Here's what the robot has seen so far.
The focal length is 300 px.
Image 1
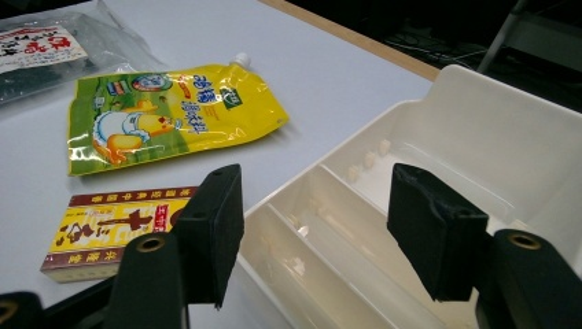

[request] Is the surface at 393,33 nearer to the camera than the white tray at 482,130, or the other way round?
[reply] white tray at 482,130
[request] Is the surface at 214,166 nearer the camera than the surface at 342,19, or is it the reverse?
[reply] surface at 214,166
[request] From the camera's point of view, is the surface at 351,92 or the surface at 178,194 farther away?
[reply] surface at 351,92
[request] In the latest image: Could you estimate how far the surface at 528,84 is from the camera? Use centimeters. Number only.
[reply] 160.1
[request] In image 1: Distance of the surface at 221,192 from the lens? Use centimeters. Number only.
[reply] 8.1
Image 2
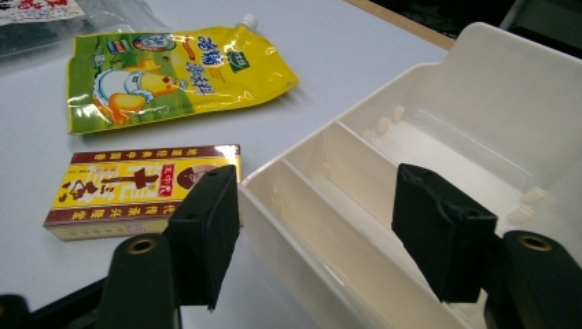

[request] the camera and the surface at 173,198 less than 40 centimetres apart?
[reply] Yes.
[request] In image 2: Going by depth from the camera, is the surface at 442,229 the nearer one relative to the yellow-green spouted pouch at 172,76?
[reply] Yes.
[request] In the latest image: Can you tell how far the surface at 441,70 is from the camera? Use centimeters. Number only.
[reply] 25.7
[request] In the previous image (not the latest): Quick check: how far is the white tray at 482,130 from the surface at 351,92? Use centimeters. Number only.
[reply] 16.0
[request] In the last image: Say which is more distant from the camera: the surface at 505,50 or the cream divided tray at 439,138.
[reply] cream divided tray at 439,138
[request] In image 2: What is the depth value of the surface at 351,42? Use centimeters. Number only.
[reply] 37.3
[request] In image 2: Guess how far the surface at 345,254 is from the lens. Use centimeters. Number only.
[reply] 17.2
